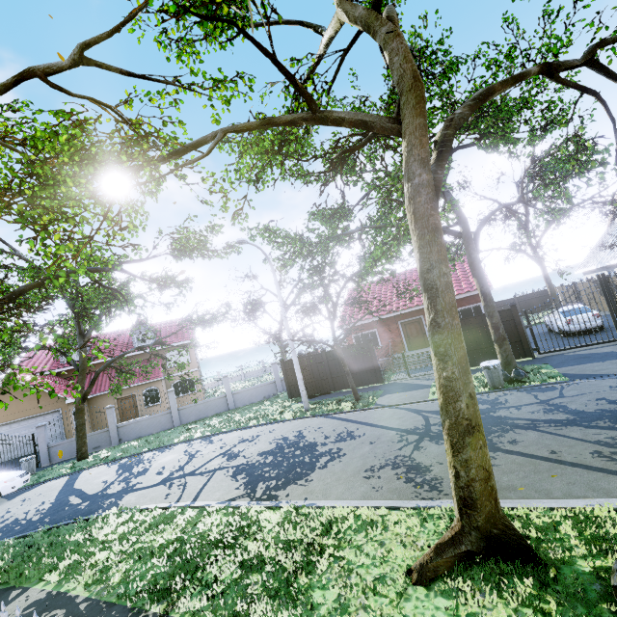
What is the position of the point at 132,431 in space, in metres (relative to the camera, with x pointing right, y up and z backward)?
(-11.46, -8.01, -20.09)

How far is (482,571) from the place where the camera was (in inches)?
149

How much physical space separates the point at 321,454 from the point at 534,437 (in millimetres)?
5458

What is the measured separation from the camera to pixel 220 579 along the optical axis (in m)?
4.84

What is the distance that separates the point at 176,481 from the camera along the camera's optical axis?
10.2m

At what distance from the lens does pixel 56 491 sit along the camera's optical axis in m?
12.7

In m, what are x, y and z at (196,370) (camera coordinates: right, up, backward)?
(-11.41, -6.32, -31.34)

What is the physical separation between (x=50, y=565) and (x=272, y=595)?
568cm

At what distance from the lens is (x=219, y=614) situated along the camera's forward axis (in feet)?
13.5

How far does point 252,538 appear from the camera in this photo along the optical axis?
5809 millimetres

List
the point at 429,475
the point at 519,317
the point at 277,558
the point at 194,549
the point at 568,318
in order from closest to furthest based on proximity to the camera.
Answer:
the point at 277,558 → the point at 194,549 → the point at 429,475 → the point at 519,317 → the point at 568,318

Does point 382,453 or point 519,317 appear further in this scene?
point 519,317

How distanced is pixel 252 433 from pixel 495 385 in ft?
33.5

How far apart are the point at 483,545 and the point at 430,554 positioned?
677 millimetres

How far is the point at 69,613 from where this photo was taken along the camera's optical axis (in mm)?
4895

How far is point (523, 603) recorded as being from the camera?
3301 millimetres

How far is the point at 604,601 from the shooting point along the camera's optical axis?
306 centimetres

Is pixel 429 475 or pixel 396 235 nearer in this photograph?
pixel 429 475

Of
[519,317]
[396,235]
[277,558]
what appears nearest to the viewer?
[277,558]

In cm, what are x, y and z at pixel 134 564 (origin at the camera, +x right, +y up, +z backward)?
(-329, -484, -584)

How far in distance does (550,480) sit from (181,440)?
16.0m

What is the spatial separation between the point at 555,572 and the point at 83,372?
21100 mm

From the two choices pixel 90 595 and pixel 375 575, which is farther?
pixel 90 595
